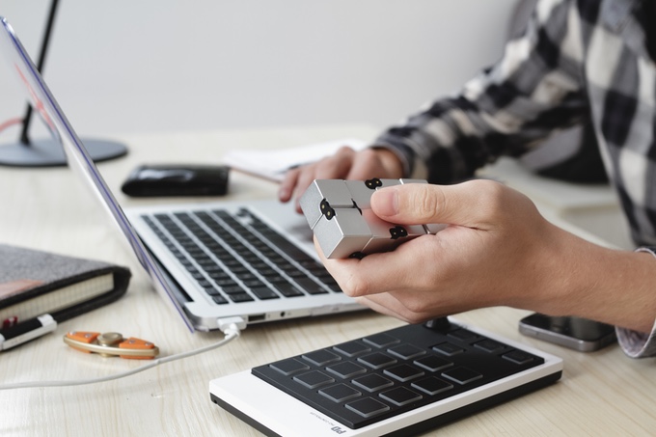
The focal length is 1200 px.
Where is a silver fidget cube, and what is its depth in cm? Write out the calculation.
Pixel: (354, 217)
Edges: (300, 204), (435, 232)
Apparent size = √((435 - 300)² + (232 - 204)²) = 138 px
Real size ≈ 7.6 cm
Distance = focal length · real size / apparent size = 1200 · 7.6 / 138 = 66.1 cm
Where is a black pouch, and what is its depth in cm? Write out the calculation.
Pixel: (177, 180)
Edges: (123, 182), (227, 178)
Apparent size = √((227 - 123)² + (182 - 178)²) = 104 px
Real size ≈ 9.9 cm
Distance = focal length · real size / apparent size = 1200 · 9.9 / 104 = 114.2 cm
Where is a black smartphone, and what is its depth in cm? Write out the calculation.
Pixel: (568, 331)
Edges: (519, 323), (615, 339)
Apparent size = √((615 - 519)² + (339 - 323)²) = 97 px
Real size ≈ 6.3 cm
Distance = focal length · real size / apparent size = 1200 · 6.3 / 97 = 77.9 cm
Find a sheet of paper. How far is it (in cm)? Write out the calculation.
Pixel: (285, 157)
Edges: (225, 163), (366, 144)
Apparent size = √((366 - 225)² + (163 - 144)²) = 142 px
Real size ≈ 14.7 cm
Distance = focal length · real size / apparent size = 1200 · 14.7 / 142 = 124.2 cm
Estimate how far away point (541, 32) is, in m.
1.235
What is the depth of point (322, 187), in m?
0.652
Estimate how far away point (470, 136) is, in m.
1.242
